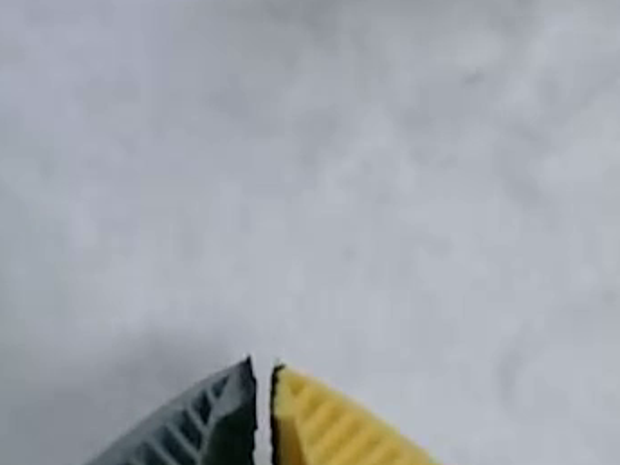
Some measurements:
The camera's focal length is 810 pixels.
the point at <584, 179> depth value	0.136 meters
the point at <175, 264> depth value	0.146 meters
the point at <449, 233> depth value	0.138 meters
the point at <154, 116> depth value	0.151 meters
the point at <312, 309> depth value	0.140 meters
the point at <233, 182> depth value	0.146 meters
